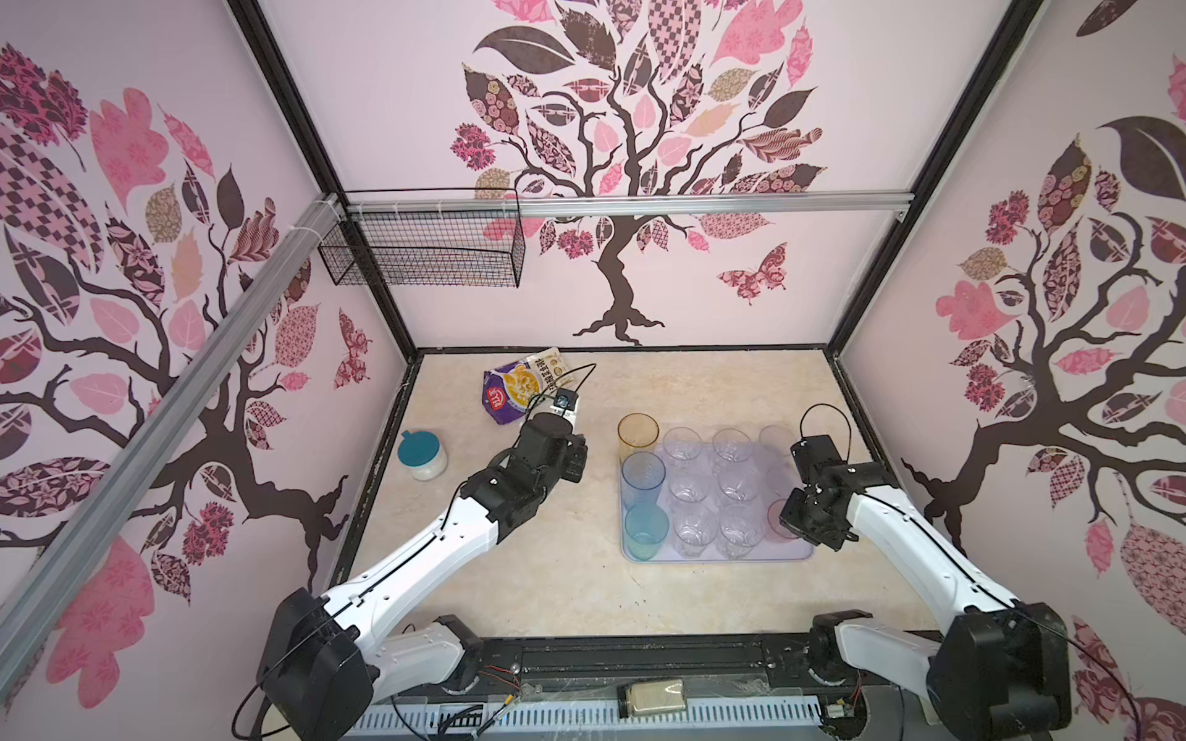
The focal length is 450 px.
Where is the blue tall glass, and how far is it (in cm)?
(640, 483), 81.8 cm
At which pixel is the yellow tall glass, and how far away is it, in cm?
(640, 433), 90.5 cm
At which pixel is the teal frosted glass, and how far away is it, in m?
(645, 525), 0.888 m
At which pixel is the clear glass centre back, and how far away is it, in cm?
(741, 533), 89.3 cm
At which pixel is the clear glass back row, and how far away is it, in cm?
(739, 484), 90.2 cm
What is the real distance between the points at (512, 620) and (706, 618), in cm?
35.1
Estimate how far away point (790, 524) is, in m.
0.756
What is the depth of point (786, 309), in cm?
119.3
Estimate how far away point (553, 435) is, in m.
0.587
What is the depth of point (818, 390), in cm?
115.1
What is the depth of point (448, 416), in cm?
109.8
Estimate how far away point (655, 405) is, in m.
1.123
